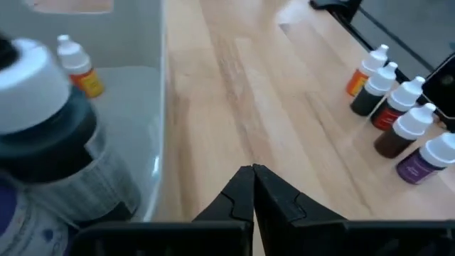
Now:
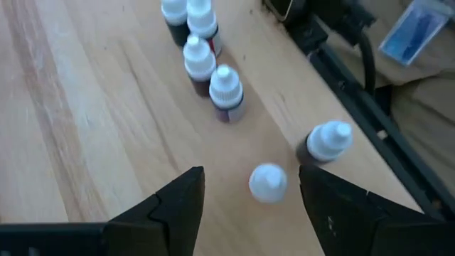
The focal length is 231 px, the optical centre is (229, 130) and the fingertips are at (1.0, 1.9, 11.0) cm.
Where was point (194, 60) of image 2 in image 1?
[419, 121]
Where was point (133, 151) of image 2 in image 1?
[326, 182]
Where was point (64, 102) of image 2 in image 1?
[260, 122]
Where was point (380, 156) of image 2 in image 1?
out of view
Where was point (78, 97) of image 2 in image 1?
[272, 123]
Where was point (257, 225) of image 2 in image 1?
out of view
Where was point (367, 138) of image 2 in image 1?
out of view
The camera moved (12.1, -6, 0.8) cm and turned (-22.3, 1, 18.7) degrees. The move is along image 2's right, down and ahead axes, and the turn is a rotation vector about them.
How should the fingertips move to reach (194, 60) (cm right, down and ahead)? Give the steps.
In image 1: (419, 121)
Lens distortion: small
Corrected for the turn = (419, 121) rotated by (22.3, -1, -18.7) degrees = (411, -45)
Shift in x = 411 − 194 = 217 px
Pixels from centre = 411 − 229 = 182 px
Depth = (focal length × move right − pixels from centre × move ahead) ÷ shift = (231 × 12.1 − 182 × 0.8) ÷ 217 = (2795.1 − 145.6) ÷ 217 = 2649.5 ÷ 217 = 12.2 cm
Right of the camera = (x − centre x) × depth ÷ focal length = (194 − 229) × 12.2 ÷ 231 = -1.8 cm
Down from the camera = (y − centre y) × depth ÷ focal length = (60 − 130) × 12.2 ÷ 231 = -3.7 cm
Offset = (right, down, depth) − fingertips = (-1.8, -3.7, 12.2) − (1.0, 1.9, 11.0) = (-2.8, -5.6, 1.2) cm
If I closed now, would that point be between the fingertips? no
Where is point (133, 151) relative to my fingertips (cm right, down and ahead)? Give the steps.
In image 1: (326, 182)
Lens distortion: small
Corrected for the turn = (326, 182) rotated by (22.3, -1, -18.7) degrees = (320, 59)
Shift in x = 320 − 133 = 187 px
Pixels from centre = 320 − 229 = 91 px
Depth = (focal length × move right − pixels from centre × move ahead) ÷ shift = (231 × 12.1 − 91 × 0.8) ÷ 187 = (2795.1 − 72.8) ÷ 187 = 2722.3 ÷ 187 = 14.6 cm
Right of the camera = (x − centre x) × depth ÷ focal length = (133 − 229) × 14.6 ÷ 231 = -6.1 cm
Down from the camera = (y − centre y) × depth ÷ focal length = (151 − 130) × 14.6 ÷ 231 = 1.3 cm
Offset = (right, down, depth) − fingertips = (-6.1, 1.3, 14.6) − (1.0, 1.9, 11.0) = (-7.1, -0.6, 3.6) cm
If I closed now, would that point be between the fingertips? no
